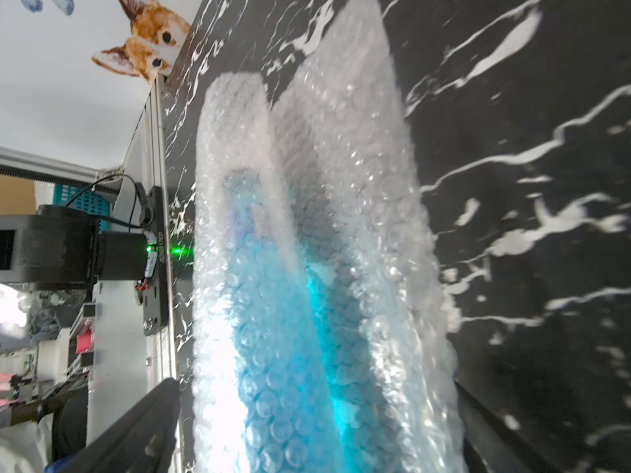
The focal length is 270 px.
the bubble wrap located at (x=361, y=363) lateral side vs the fingertips	right
forward reach from the fingertips to the bubble wrap (m)	0.03
